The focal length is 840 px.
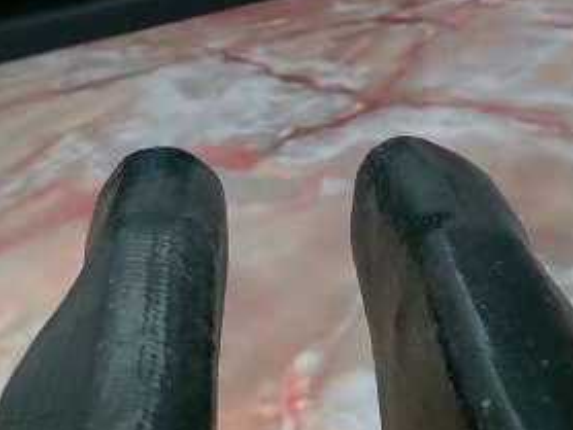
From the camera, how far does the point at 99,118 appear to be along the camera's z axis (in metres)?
0.627

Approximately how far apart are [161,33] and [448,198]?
0.756 meters

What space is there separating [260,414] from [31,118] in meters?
0.419

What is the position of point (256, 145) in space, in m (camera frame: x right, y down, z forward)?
(-0.020, -0.045, 0.528)

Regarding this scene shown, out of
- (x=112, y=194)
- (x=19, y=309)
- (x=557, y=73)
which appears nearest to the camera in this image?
(x=112, y=194)

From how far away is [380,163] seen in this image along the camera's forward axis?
0.104 metres

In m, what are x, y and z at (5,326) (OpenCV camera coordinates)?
(-0.134, 0.053, 0.396)

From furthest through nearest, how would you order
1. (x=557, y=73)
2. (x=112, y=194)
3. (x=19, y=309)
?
(x=557, y=73)
(x=19, y=309)
(x=112, y=194)

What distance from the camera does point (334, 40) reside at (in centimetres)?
68.7

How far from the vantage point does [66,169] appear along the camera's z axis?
0.548 m

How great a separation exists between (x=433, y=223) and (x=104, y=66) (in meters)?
0.698

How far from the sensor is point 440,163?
0.326 ft

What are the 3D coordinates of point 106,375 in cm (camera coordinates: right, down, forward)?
(-1.3, 1.2, 6.1)

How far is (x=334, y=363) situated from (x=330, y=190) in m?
0.144

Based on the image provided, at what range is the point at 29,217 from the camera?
0.495 metres

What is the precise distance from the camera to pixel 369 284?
0.101 meters

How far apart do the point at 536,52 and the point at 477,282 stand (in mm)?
552

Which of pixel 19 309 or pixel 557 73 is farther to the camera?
pixel 557 73

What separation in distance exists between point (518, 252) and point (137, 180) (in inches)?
1.63

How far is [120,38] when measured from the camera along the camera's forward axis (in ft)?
2.704

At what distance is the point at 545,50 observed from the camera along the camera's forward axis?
23.20 inches

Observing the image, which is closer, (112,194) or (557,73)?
(112,194)
